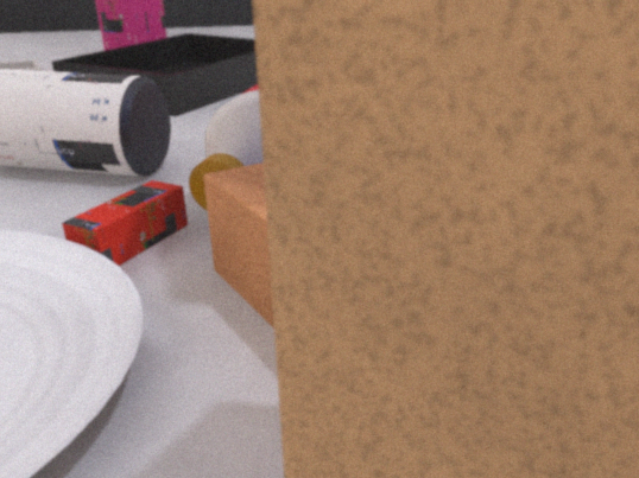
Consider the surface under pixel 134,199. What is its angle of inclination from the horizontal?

About 0 degrees.

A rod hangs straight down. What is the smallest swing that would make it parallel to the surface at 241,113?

About 63 degrees.

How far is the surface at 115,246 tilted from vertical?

About 0 degrees.

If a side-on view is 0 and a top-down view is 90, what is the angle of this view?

About 25 degrees.

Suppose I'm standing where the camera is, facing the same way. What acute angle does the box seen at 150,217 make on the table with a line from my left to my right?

About 62 degrees.

